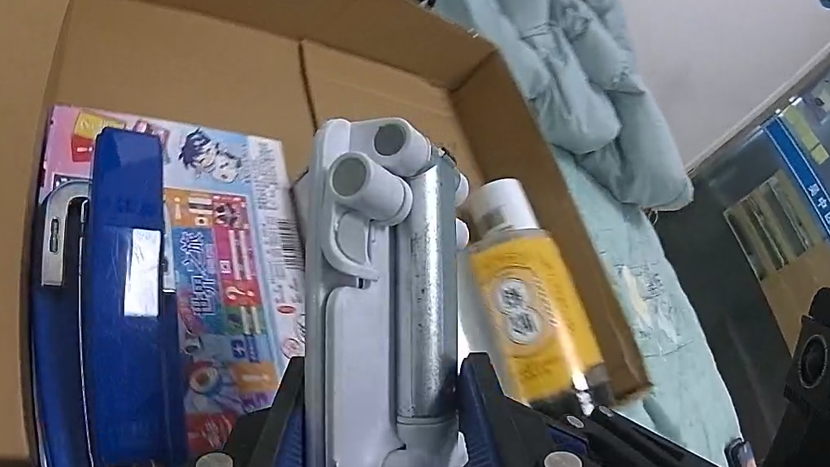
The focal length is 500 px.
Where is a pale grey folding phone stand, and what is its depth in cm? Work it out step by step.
Position in the image: (367, 324)
Opposite edges: (306, 348), (457, 341)
Size in pixels = √((457 − 306)² + (348 − 341)²) = 151 px
Physical size ≈ 3.6 cm
Distance from the camera = focal length × physical size / size in pixels = 500 × 3.6 / 151 = 11.9 cm
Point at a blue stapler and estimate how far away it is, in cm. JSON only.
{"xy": [123, 292], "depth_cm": 14.0}
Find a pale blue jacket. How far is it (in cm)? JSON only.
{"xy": [570, 49], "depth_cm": 56.9}
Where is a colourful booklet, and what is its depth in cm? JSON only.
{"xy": [236, 259], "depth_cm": 22.2}
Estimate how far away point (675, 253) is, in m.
2.415
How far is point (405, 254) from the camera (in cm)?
12.0
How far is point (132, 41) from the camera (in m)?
0.295
